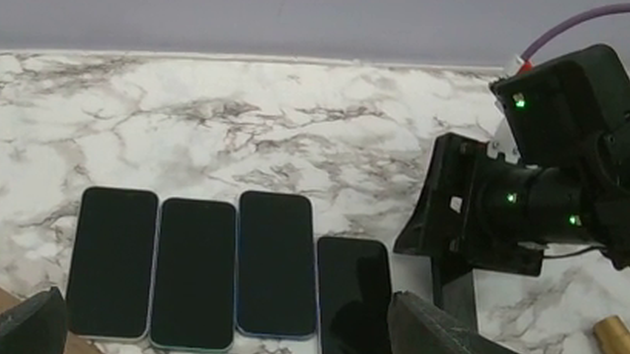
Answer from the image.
Is the gap between the fingertips and the phone located at (351,263) smaller than 35 inches? (Y/N)
Answer: Y
